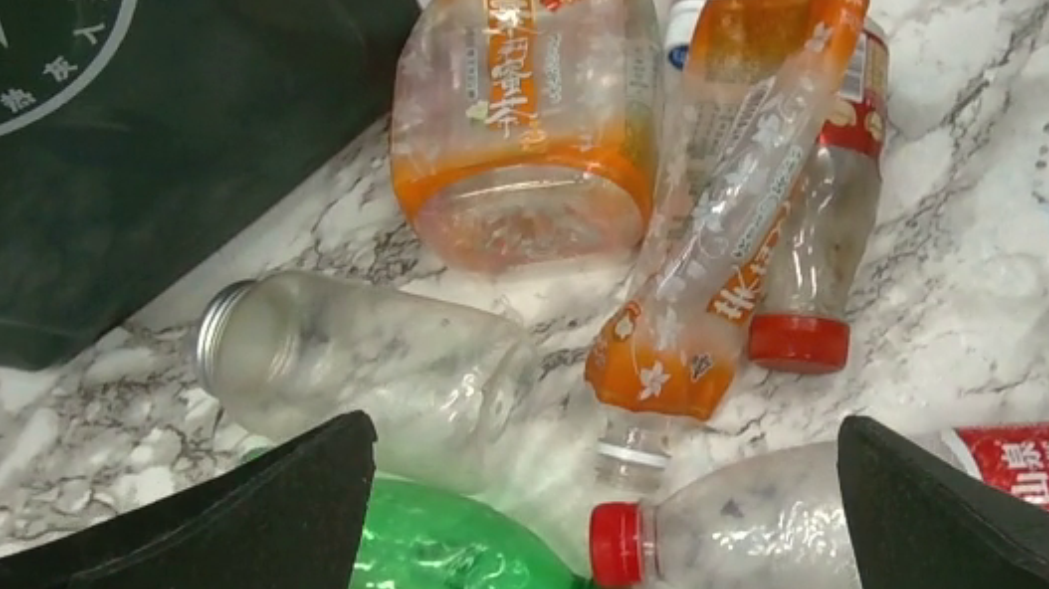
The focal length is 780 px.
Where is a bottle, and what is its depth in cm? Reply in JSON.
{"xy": [524, 126], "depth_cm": 32.9}
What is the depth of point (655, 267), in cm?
29.3
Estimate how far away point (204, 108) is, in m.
0.31
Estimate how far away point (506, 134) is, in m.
0.33
